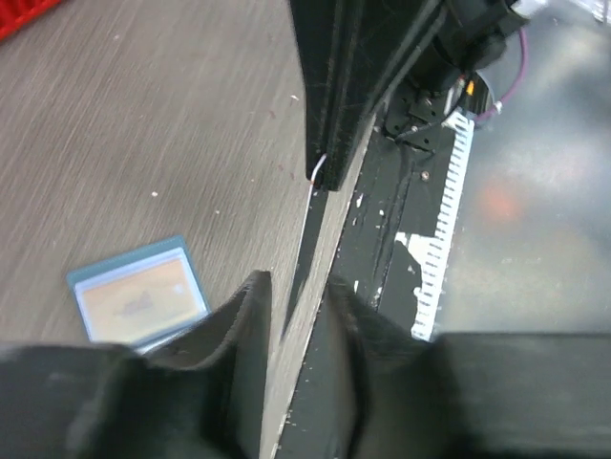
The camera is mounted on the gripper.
Tell me whether the jaws would still fall short of the thin card at (303, 252) once pushed 0.092m along their axis. yes
